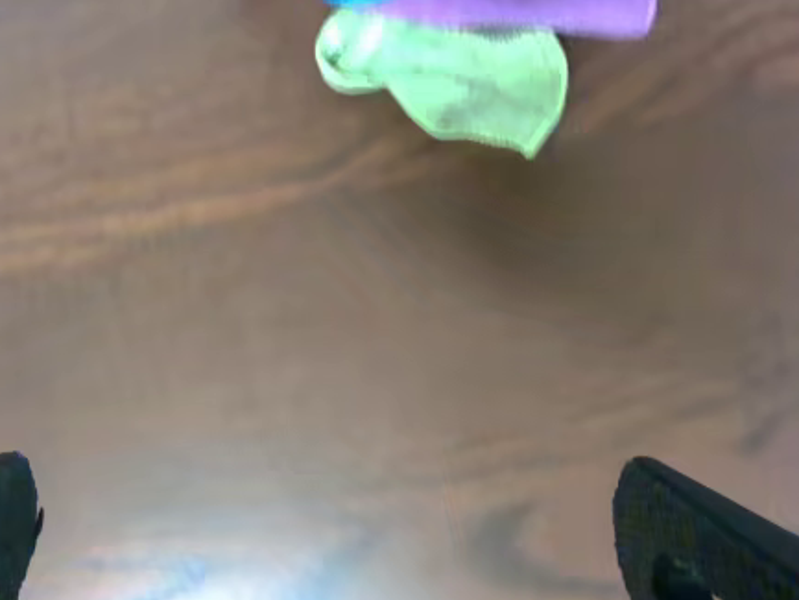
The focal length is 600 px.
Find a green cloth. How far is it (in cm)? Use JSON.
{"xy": [477, 84], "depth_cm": 31.4}
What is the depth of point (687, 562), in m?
0.076
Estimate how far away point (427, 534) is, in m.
0.289
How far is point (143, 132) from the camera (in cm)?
37.1
